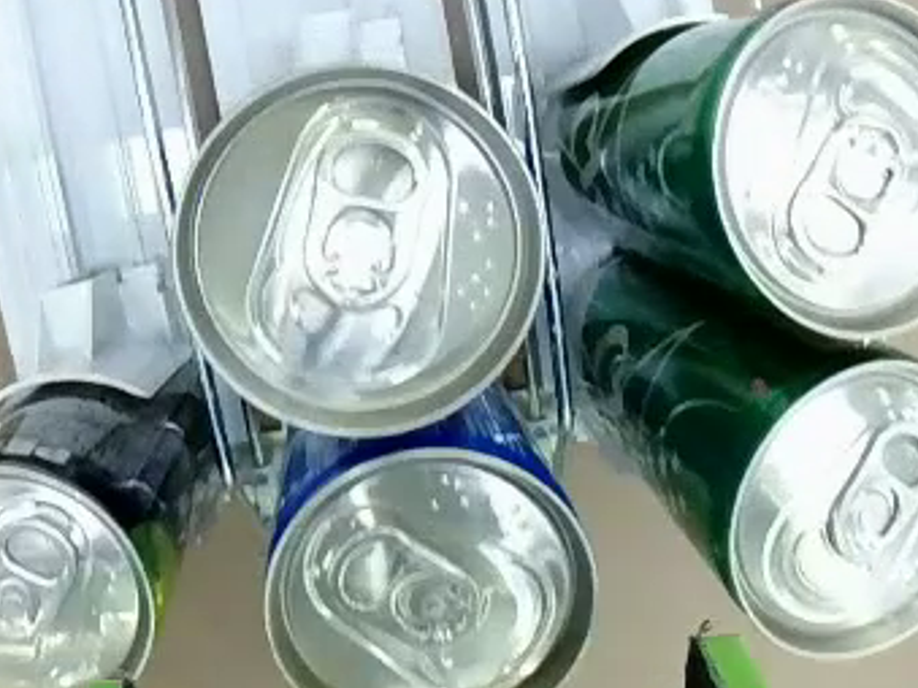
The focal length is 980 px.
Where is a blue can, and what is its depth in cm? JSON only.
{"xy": [426, 589], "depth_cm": 14.7}
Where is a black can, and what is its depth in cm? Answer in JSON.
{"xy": [20, 589], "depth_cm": 16.3}
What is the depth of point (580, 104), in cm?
21.5
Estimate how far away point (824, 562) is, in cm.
14.7
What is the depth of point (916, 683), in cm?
32.2
